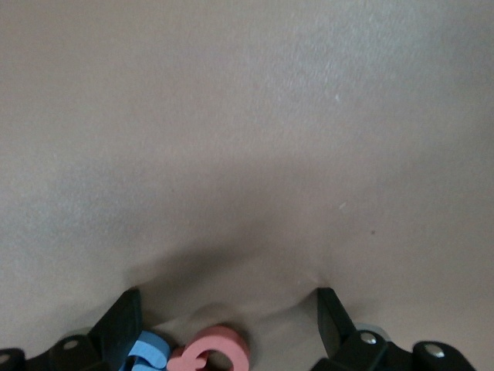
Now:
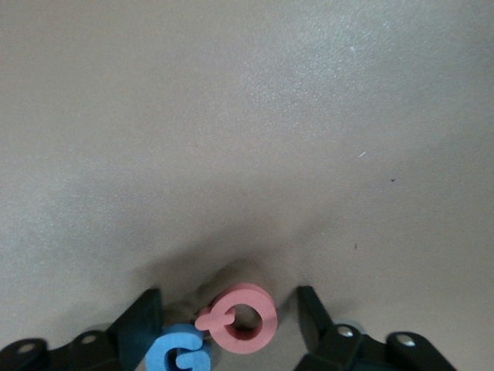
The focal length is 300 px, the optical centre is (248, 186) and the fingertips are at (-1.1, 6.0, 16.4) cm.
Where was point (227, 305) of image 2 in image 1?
[199, 349]
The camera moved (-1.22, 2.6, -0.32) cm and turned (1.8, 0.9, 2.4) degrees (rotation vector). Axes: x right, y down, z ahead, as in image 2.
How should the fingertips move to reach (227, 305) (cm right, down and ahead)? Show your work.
In image 1: (199, 349)
Lens distortion: small
Corrected for the turn = (199, 349) rotated by (-1.8, -0.9, -2.4) degrees = (200, 364)
Parallax in y = 364 - 305 = 59 px
Pixels from centre = 364 - 186 = 178 px
Depth = (focal length × move down - pixels from centre × move ahead) / parallax = (300 × 2.6 - 178 × (-0.32)) / 59 = (780 - (-56.96)) / 59 = 836.96 / 59 = 14.2 cm
Right of the camera = (x - centre x) × depth / focal length = (227 - 248) × 14.2 / 300 = -1.0 cm
Down from the camera = (y - centre y) × depth / focal length = (305 - 186) × 14.2 / 300 = 5.6 cm
Offset = (right, down, depth) - fingertips = (-1.0, 5.6, 14.2) - (-1.1, 6.0, 16.4) = (0.1, -0.4, -2.2) cm
Between the fingers? yes
